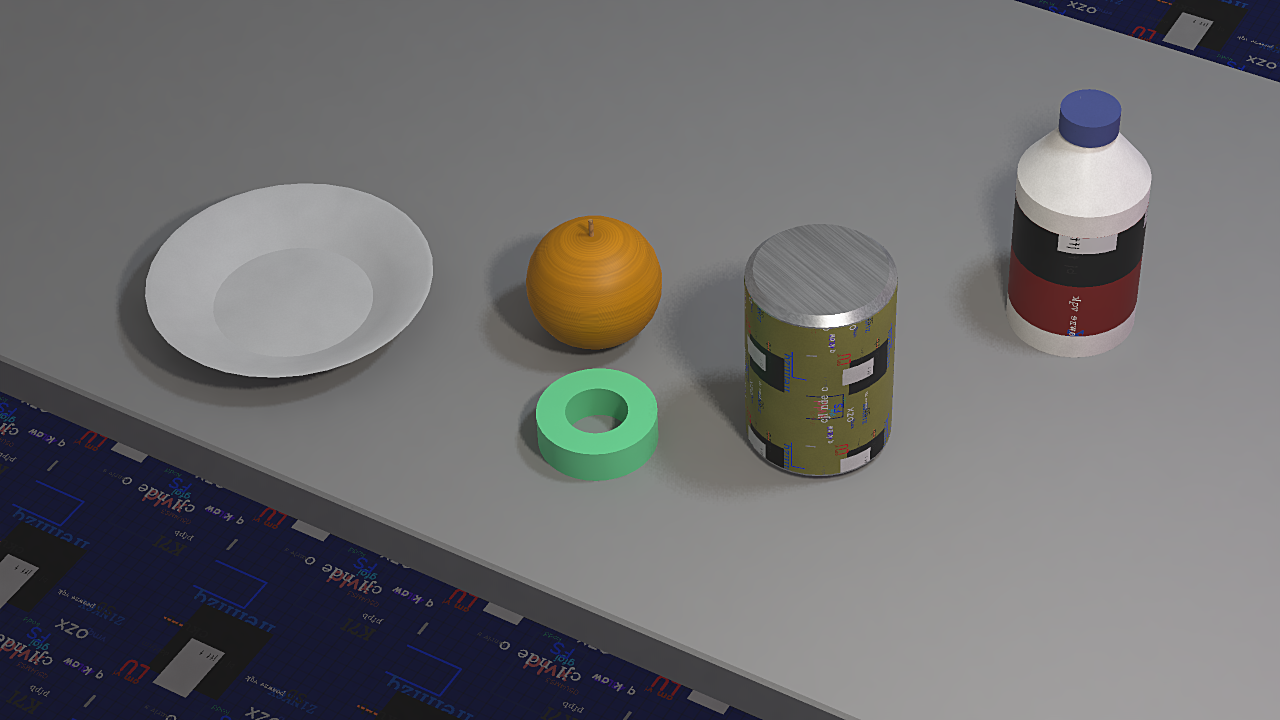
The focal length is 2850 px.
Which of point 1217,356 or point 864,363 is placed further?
point 1217,356

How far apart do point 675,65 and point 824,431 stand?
348mm

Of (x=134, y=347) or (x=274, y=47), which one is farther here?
(x=274, y=47)

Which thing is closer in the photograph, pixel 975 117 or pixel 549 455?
pixel 549 455

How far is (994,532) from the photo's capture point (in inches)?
55.06

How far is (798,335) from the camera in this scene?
1.36 meters

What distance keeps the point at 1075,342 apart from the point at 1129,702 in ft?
0.76

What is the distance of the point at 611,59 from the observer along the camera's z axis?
1678 mm

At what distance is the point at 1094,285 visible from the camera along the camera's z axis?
145.0 centimetres

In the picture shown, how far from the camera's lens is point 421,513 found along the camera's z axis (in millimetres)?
1420

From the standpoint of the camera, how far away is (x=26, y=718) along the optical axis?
7.722ft

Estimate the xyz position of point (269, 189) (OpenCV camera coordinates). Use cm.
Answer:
(-20.4, -9.4, 156.9)

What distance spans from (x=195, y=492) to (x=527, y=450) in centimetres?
113.8

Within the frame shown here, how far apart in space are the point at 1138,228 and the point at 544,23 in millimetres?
428

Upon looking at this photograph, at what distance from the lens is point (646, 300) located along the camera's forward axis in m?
1.47

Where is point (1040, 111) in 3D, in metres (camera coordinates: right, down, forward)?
(0.229, -0.142, 1.631)

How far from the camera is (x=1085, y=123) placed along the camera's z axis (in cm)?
140.4

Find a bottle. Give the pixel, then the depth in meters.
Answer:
(1078, 232), 1.426 meters
